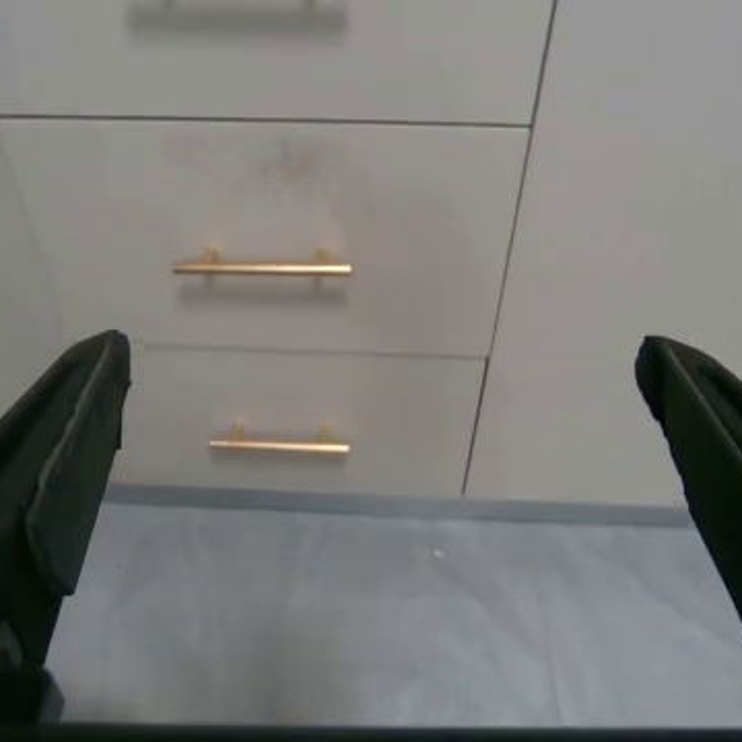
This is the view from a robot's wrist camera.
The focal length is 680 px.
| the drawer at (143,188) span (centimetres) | 39 |
